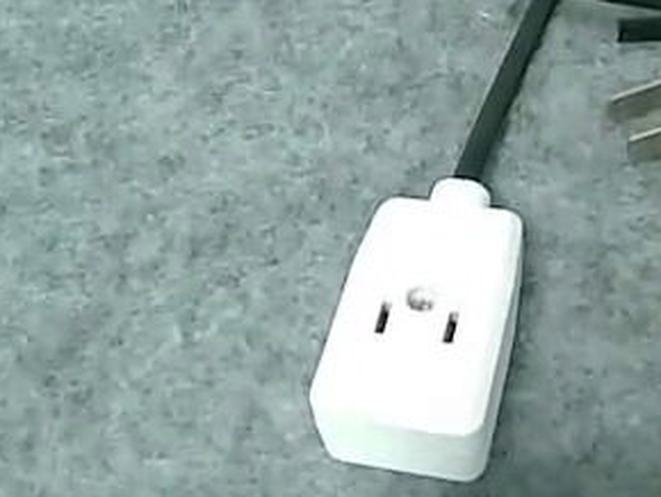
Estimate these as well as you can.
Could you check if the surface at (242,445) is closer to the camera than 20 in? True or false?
true

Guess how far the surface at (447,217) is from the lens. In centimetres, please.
18.8

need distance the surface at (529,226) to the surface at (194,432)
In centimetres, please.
7.7

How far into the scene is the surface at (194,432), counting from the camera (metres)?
0.196

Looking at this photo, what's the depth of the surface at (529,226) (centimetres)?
20.4

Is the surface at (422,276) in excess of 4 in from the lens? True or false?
true

